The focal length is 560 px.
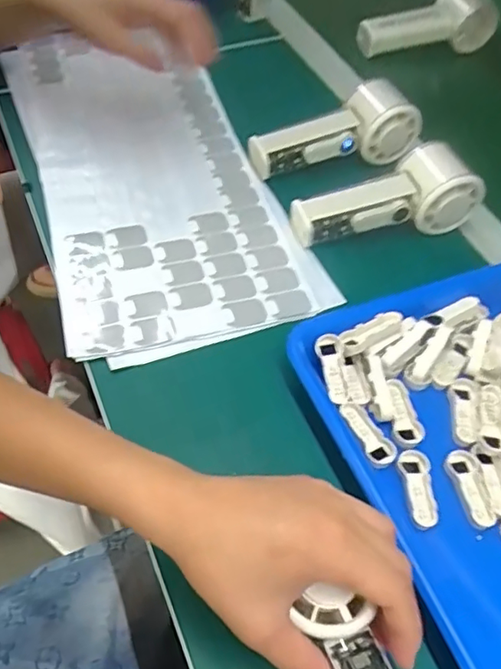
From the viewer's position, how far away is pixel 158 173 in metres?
0.553

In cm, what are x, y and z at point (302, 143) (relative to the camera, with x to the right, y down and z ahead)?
(4.6, -17.1, 53.1)

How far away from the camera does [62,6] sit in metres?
0.563

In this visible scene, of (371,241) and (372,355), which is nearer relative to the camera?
(372,355)

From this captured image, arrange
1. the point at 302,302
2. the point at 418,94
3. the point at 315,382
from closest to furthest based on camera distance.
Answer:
the point at 315,382, the point at 302,302, the point at 418,94

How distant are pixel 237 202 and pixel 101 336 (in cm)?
19.0

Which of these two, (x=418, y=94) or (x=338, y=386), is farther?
(x=418, y=94)

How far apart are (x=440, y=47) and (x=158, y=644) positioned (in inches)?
28.58

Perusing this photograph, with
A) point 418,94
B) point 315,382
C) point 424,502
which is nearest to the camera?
point 424,502

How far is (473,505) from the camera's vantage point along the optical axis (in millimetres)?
359

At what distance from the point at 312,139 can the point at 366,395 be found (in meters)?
0.256

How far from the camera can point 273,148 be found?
0.524 meters

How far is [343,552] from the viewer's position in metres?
0.246

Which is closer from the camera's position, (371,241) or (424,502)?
(424,502)

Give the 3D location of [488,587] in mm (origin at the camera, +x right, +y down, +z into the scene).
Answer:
(143, 153, 337)

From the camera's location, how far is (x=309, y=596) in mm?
270

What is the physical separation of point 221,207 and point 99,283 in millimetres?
135

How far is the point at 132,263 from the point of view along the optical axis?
474 millimetres

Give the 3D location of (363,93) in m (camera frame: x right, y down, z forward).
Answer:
(0.103, -0.222, 0.552)

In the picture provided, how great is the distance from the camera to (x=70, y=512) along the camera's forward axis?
700 mm

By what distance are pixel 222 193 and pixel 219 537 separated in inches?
14.22

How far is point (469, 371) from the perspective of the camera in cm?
42.0

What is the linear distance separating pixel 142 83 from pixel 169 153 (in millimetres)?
94
